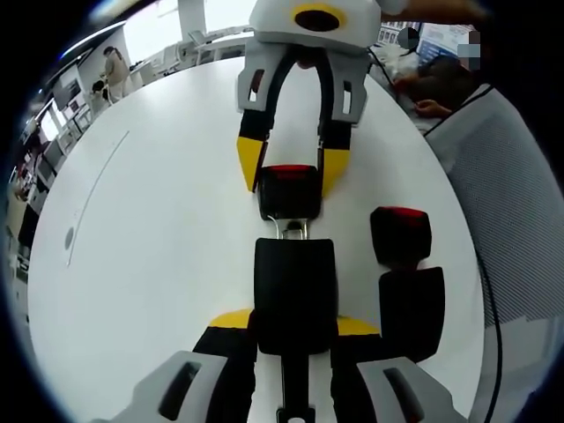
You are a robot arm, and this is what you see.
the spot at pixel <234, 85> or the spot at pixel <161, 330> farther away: The spot at pixel <234, 85>.
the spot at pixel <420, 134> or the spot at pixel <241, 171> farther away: The spot at pixel <420, 134>.
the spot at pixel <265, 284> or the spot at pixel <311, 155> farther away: The spot at pixel <311, 155>.
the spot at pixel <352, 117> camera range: 12.1 centimeters.
